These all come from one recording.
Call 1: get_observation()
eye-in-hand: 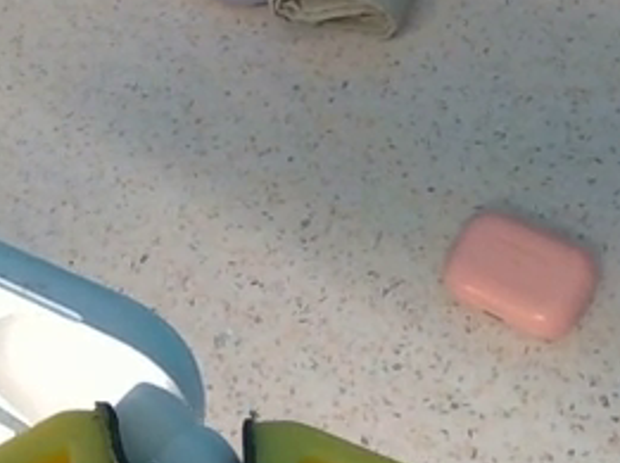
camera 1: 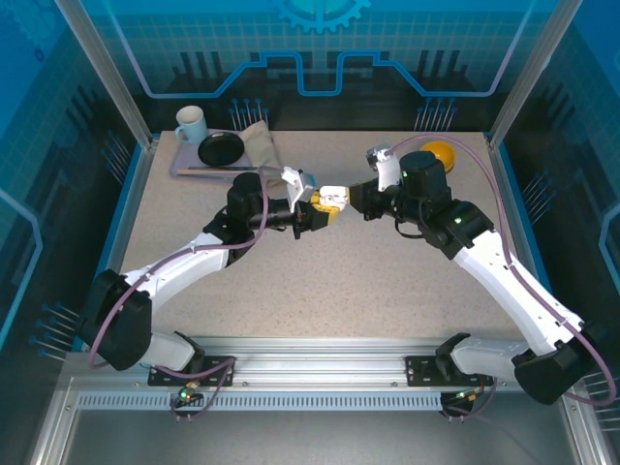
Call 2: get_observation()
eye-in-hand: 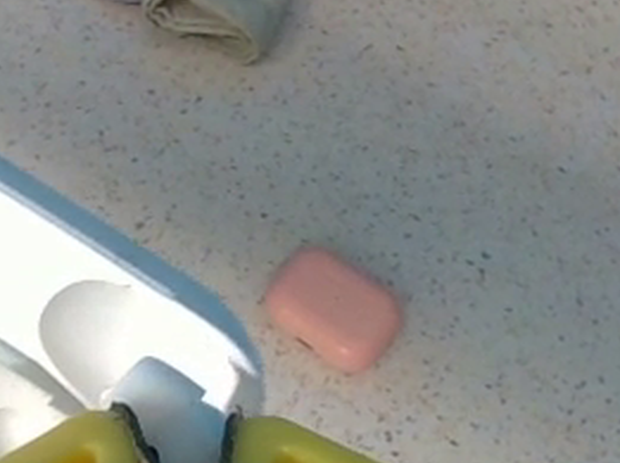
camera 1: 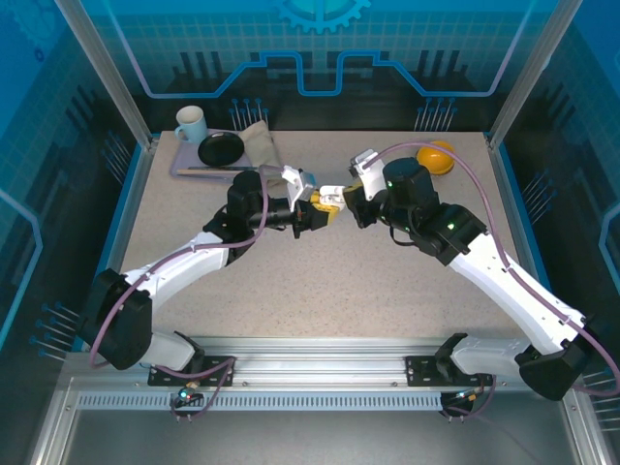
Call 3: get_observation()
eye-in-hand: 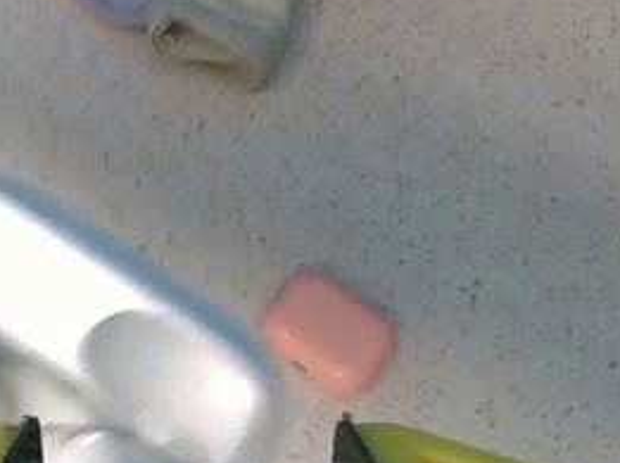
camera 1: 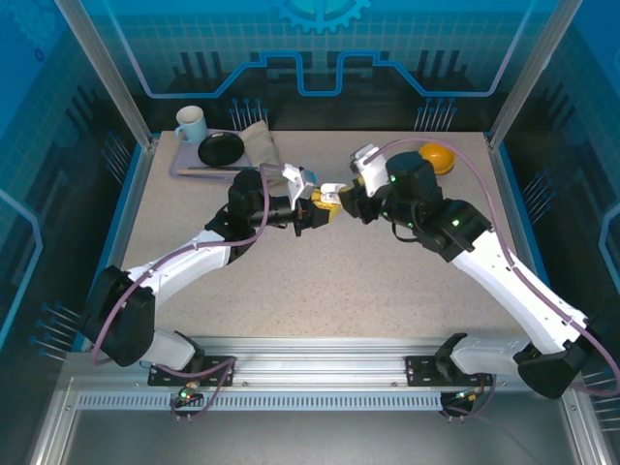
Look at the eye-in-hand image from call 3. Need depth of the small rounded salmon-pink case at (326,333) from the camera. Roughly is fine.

44 cm

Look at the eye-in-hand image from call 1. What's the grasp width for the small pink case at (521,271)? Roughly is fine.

6 cm

